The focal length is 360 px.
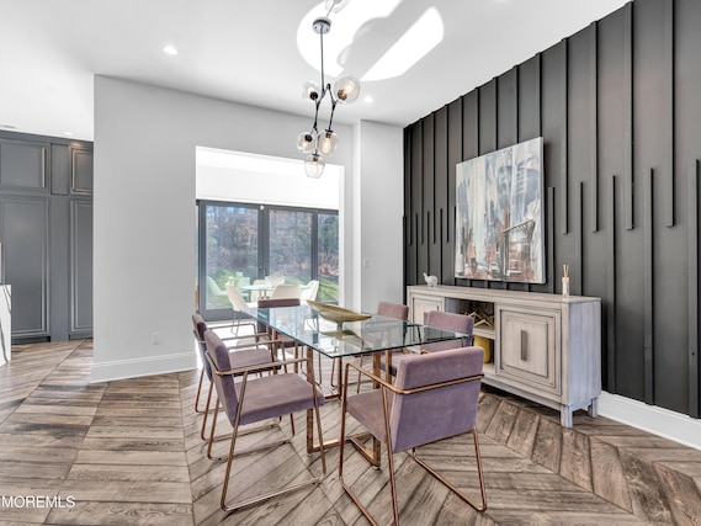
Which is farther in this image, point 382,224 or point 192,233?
point 382,224

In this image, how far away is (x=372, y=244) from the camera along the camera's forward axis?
4852mm

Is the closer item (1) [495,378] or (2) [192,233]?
(1) [495,378]

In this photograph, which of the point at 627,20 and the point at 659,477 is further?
the point at 627,20

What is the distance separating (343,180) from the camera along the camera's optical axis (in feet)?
16.0

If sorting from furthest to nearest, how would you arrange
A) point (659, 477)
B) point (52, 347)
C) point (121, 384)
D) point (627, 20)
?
point (52, 347)
point (121, 384)
point (627, 20)
point (659, 477)

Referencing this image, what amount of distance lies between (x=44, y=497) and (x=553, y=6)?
4322 mm

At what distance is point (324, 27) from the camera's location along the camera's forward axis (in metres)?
2.71

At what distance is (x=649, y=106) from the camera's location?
2.55 m

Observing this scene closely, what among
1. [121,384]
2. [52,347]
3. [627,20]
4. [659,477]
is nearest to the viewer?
[659,477]

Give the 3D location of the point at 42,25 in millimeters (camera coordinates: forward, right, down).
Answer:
(2781, -2382, -1838)

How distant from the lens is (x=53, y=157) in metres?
5.16

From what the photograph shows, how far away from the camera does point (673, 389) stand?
7.94ft

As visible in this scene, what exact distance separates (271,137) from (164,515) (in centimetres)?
381

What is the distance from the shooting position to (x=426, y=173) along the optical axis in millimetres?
4688

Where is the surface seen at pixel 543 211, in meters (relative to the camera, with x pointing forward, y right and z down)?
(3.20, 1.69, -0.45)

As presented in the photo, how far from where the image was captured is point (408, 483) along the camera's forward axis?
195cm

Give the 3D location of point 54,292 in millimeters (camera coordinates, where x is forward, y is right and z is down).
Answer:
(5147, -4230, 422)

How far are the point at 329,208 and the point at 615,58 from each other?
552 cm

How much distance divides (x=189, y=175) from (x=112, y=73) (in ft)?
3.72

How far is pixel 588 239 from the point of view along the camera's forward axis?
9.56 feet

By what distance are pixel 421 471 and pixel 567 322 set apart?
1428 millimetres

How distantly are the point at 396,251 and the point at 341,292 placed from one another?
936 mm
